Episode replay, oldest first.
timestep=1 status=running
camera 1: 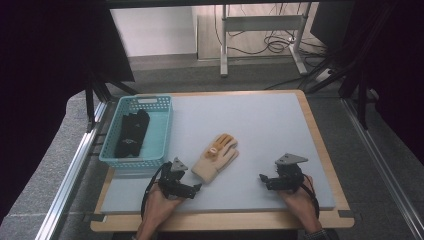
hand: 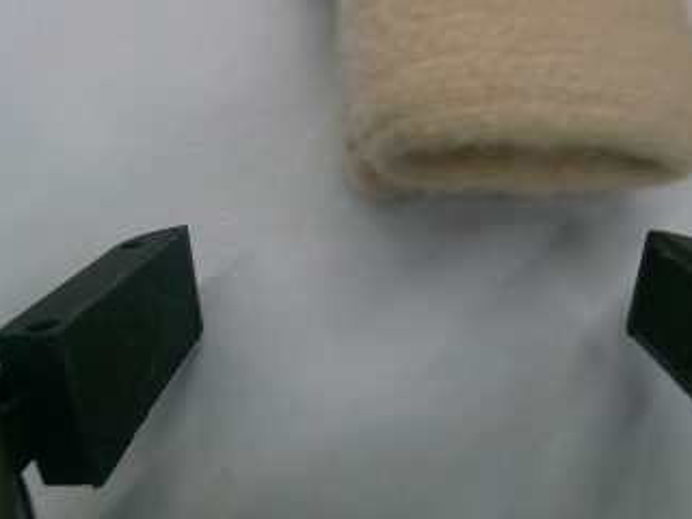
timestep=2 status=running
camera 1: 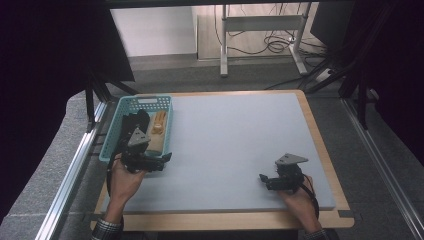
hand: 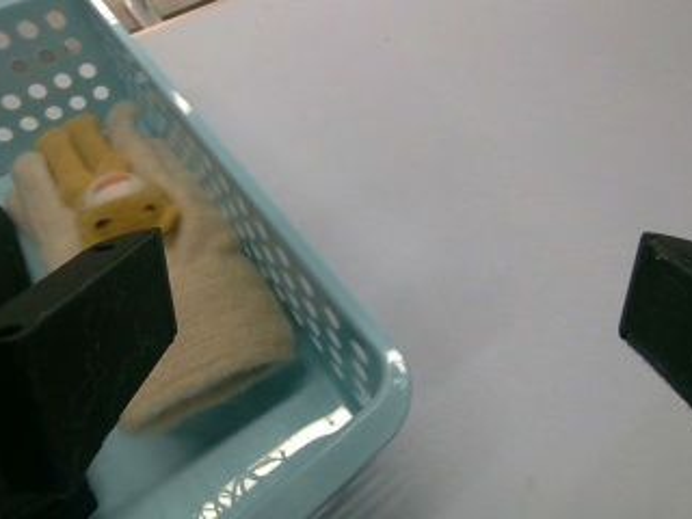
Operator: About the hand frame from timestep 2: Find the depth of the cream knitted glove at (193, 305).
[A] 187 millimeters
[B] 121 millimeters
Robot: A
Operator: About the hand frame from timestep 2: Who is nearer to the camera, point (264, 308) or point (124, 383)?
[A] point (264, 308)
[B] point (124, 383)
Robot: B
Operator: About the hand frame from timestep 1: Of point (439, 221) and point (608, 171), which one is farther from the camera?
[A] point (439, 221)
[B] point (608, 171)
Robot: A
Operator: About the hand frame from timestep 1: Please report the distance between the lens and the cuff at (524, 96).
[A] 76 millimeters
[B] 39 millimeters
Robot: A
